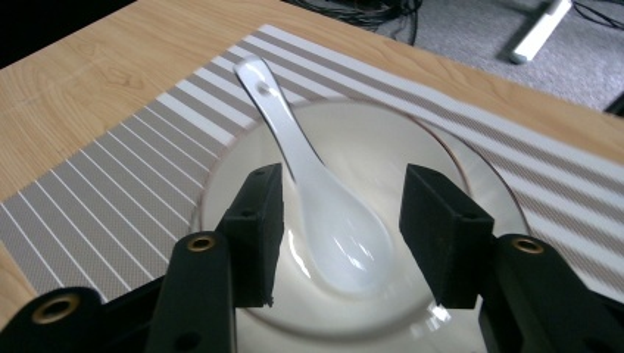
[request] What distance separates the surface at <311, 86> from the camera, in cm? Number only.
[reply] 29.1
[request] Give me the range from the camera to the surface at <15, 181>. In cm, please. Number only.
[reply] 25.1
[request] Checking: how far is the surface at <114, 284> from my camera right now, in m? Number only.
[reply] 0.196
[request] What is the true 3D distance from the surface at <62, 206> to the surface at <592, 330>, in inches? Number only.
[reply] 11.5
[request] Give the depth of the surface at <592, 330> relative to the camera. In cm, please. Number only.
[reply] 4.7
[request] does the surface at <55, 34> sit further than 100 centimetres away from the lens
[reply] Nope.
